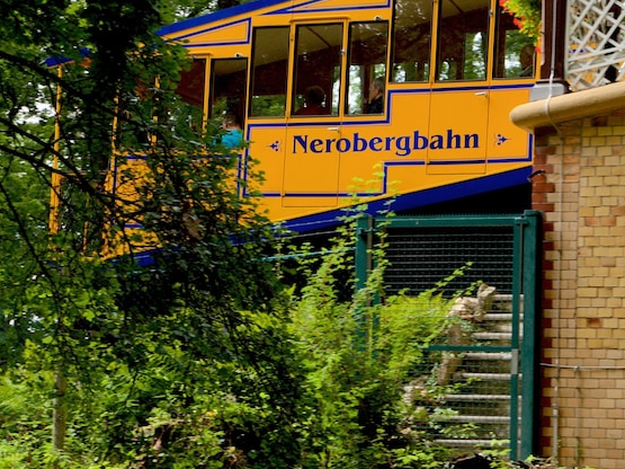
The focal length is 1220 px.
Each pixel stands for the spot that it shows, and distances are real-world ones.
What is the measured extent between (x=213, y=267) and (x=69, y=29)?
1.35 meters

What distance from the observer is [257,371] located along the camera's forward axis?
20.7 ft

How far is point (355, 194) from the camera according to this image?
10.3m

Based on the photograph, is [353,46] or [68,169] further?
[353,46]

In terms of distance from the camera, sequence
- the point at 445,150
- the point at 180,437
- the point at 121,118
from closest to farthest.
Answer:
the point at 121,118
the point at 180,437
the point at 445,150

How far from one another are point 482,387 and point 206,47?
6.75 m

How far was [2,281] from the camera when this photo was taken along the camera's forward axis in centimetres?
635

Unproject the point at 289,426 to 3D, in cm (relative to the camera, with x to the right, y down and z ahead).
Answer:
(-13, 107, 680)

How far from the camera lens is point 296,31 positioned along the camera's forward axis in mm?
14944

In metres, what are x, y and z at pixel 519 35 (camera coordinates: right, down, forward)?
(2.41, -2.31, 14.26)

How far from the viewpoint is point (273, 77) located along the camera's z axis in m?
15.2

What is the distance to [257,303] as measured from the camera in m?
6.31

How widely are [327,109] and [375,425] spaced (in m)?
5.93

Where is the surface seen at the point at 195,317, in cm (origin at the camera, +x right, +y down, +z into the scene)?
(-58, 41, 604)

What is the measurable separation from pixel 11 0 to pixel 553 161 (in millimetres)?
5298

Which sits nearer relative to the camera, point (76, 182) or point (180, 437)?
point (76, 182)

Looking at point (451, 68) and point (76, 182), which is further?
point (451, 68)

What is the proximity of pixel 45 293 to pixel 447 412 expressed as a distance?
178 inches

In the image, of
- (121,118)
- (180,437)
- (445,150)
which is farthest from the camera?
(445,150)

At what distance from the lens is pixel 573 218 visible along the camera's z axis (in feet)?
31.6

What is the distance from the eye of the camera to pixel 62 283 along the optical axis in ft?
20.0

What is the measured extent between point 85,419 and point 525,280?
152 inches

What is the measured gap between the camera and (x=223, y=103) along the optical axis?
6.95 m
